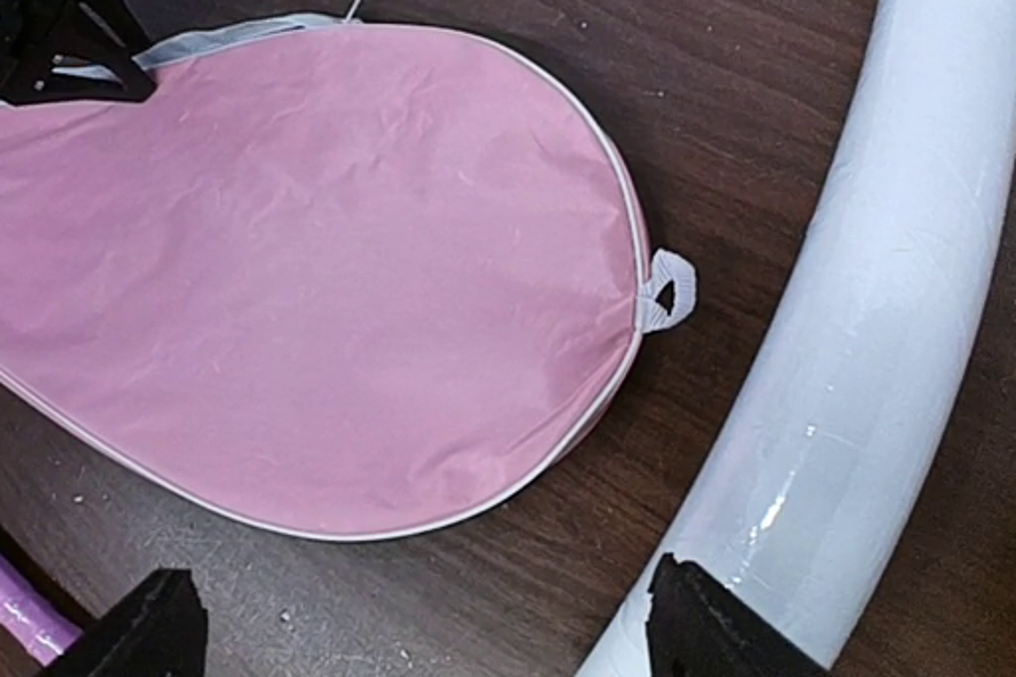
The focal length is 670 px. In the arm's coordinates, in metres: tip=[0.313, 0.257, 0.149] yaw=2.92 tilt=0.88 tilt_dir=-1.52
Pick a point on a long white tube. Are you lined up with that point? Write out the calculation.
Long white tube: at (880, 276)
Where the gripper would land if lowered vertically: (546, 562)
Gap right in the image ~ 0.112 m
Gap up in the image ~ 0.069 m
Image right, in the arm's axes = (cos(yaw), sin(yaw)) = (cos(2.92), sin(2.92)) = (-0.976, 0.220)
Image up, in the arm's axes = (-sin(yaw), cos(yaw)) = (-0.220, -0.976)
Move = gap right * image right + gap up * image up = 0.112 * (-0.976, 0.220) + 0.069 * (-0.220, -0.976) = (-0.124, -0.043) m
Goal = tip + move = (0.313, 0.257) + (-0.124, -0.043) = (0.189, 0.214) m
Distance to move = sqrt((-0.124)**2 + (-0.043)**2) = 0.131 m
Lined up (within 0.02 m)? 0.131 >= 0.02, so no
